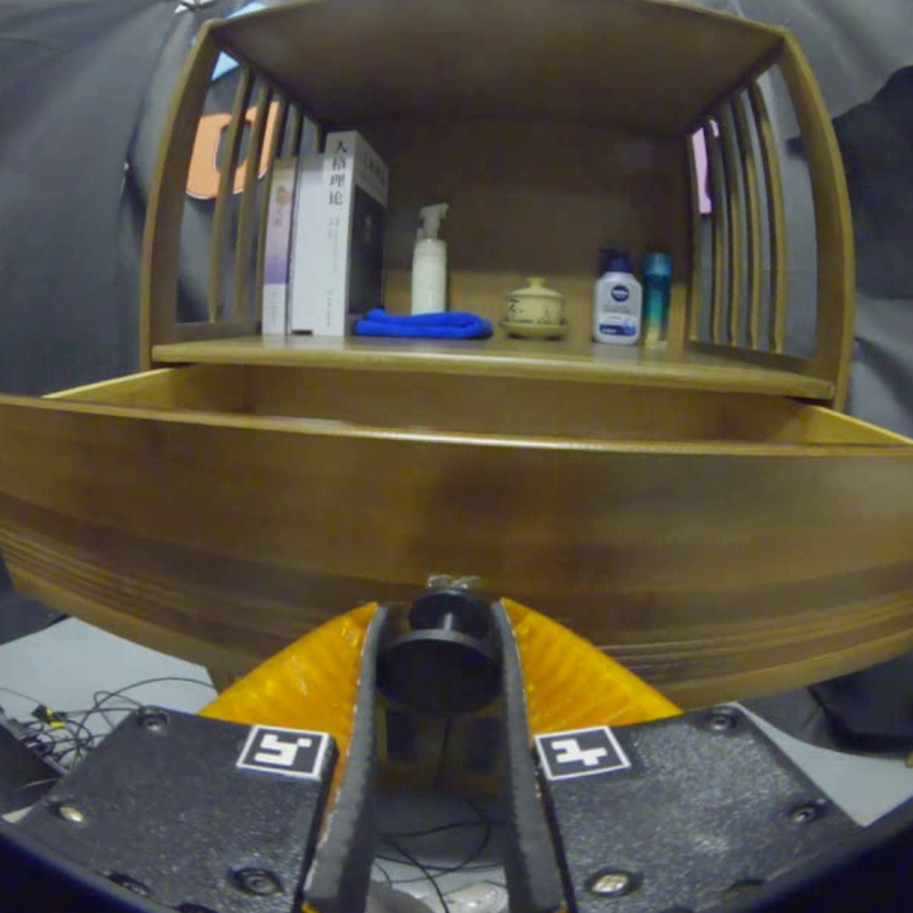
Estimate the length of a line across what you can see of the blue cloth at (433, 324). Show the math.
Real size ~ 14.5 cm
Opposite edges: (357, 322), (492, 326)
Size in pixels = sqrt((492 - 357)**2 + (326 - 322)**2) = 135 px
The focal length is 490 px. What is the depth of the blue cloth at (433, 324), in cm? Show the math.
Distance = focal length * real size / size in pixels = 490 * 14.5 / 135 = 52.6 cm
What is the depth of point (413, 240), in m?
0.63
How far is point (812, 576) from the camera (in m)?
0.13
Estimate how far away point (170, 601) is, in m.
0.15
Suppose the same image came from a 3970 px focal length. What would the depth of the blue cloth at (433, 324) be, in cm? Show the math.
Distance = focal length * real size / size in pixels = 3970 * 14.5 / 135 = 426.4 cm
